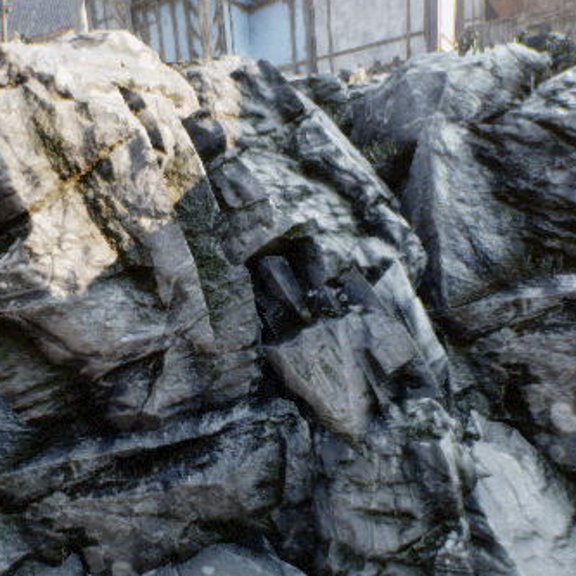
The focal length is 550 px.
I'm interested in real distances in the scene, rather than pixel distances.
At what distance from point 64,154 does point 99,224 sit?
2.67 ft

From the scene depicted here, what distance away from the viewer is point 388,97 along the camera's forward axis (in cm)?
956

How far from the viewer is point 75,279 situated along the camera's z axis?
5.75 metres

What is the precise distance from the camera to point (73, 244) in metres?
5.81

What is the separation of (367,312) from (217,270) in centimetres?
184

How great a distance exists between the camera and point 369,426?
6.66 m

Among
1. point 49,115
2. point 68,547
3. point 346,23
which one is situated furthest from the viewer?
point 346,23

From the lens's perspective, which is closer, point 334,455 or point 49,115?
point 49,115

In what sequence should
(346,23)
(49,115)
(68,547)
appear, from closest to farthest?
(49,115)
(68,547)
(346,23)

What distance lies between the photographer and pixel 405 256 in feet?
25.8

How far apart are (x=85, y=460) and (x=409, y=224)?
5597 millimetres

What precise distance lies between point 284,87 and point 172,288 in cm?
359

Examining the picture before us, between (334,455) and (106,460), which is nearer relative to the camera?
(106,460)

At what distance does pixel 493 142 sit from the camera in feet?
29.7

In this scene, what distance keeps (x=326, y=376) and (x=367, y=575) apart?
7.42 feet

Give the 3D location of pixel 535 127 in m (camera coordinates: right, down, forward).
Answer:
(3.43, -2.26, 9.06)

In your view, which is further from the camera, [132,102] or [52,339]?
[132,102]

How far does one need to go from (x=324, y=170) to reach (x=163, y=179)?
7.60ft

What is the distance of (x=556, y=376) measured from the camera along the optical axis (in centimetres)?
789

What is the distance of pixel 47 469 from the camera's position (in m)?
5.72

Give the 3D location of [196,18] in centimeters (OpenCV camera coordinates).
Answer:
(-262, -727, 1552)

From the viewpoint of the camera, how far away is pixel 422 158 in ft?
28.5

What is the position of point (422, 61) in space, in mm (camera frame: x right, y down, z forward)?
(2024, -3563, 9770)
